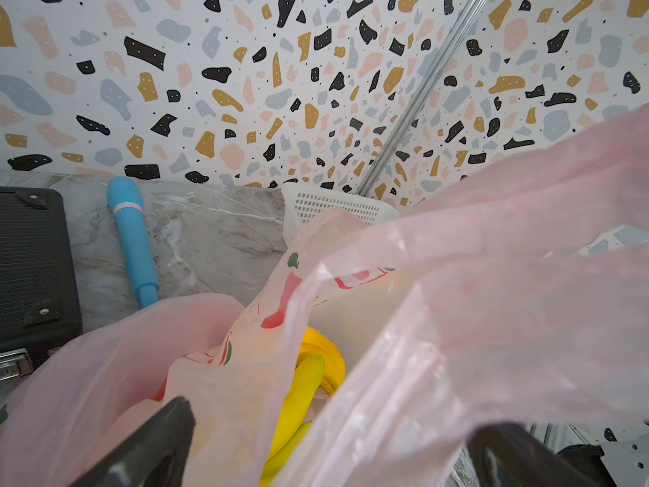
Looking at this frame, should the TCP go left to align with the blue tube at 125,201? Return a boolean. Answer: true
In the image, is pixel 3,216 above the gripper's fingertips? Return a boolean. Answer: true
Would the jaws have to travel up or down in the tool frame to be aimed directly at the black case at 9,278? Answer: down
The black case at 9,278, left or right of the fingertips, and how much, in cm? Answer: left by 30.1
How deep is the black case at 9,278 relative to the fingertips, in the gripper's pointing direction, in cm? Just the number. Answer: 15.8
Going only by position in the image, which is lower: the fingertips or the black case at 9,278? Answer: the fingertips
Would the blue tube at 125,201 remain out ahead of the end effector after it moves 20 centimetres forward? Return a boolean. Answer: true
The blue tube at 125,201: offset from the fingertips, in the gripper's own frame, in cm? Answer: left by 30.0, down by 3.1, forward by 33.2
